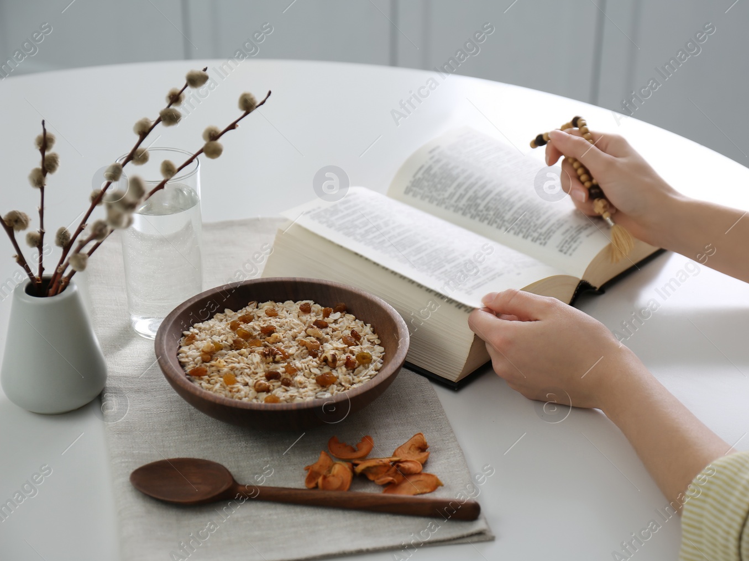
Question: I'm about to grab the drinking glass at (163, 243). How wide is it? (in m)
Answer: 0.062m

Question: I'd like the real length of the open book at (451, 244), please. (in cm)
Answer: 33.3cm

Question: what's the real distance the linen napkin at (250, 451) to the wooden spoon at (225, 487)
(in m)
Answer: 0.053m

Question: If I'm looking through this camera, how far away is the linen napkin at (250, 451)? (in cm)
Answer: 87.2cm

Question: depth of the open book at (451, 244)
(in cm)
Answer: 105.2cm

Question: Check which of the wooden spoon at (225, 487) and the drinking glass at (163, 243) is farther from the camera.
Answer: The drinking glass

